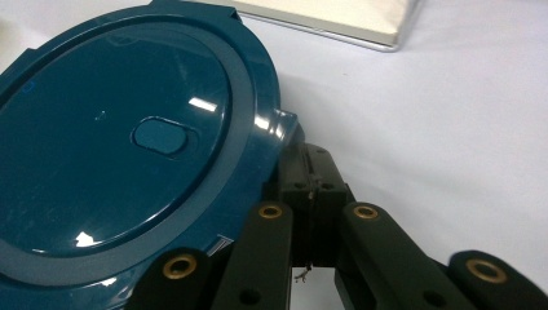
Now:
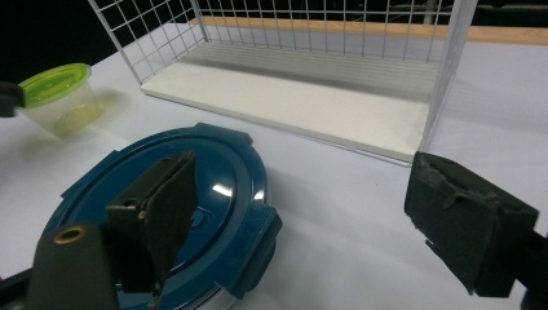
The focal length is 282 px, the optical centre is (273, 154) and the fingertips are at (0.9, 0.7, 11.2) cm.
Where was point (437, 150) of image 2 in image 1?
[423, 29]
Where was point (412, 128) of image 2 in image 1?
[395, 0]
